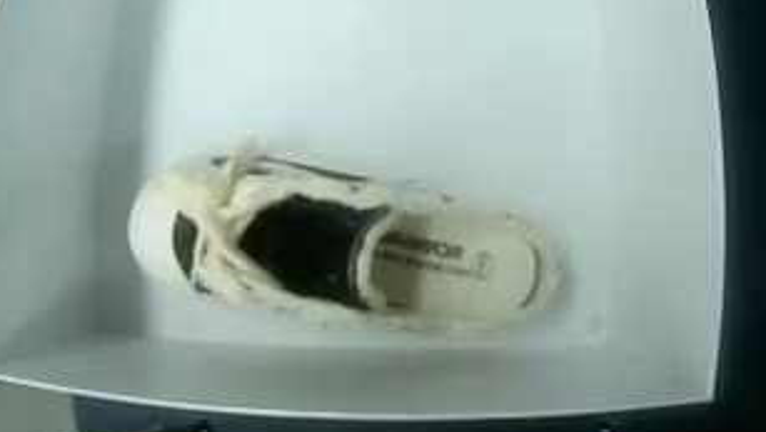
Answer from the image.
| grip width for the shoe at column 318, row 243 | 78 millimetres |
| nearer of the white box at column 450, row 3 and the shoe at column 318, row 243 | The shoe |
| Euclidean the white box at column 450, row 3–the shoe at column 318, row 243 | 200 millimetres |
